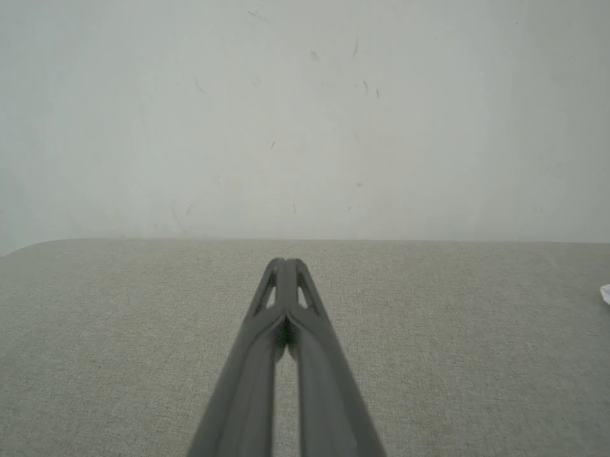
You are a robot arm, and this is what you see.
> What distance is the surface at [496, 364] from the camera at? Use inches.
9.9 in
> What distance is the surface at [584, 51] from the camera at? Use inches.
18.2 in
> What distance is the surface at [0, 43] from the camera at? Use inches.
20.8 in
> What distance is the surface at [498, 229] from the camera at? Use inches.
22.9 in
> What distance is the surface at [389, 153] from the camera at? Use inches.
21.5 in
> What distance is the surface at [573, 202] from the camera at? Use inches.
21.6 in
